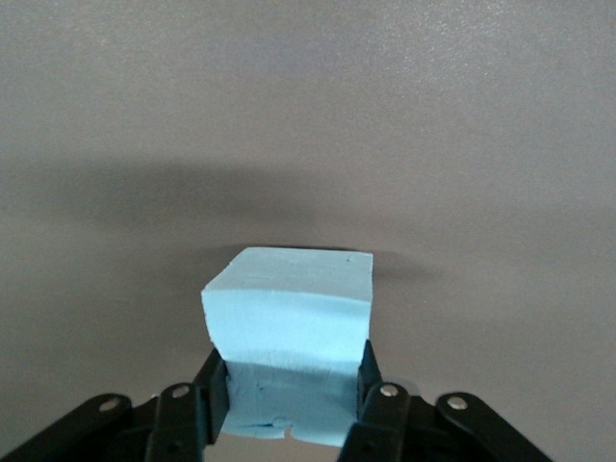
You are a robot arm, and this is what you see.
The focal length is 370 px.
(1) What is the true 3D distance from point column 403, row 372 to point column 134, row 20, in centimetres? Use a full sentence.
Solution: A straight line from point column 403, row 372 to point column 134, row 20 would be 23.2 cm long.
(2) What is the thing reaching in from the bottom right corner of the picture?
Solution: One of your gripper's fingers
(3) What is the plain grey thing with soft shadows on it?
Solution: It is a smooth, flat surface.
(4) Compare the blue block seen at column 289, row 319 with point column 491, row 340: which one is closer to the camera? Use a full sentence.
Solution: Measured from the camera, the closer of the blue block seen at column 289, row 319 and point column 491, row 340 is the blue block seen at column 289, row 319.
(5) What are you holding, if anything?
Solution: A light blue block
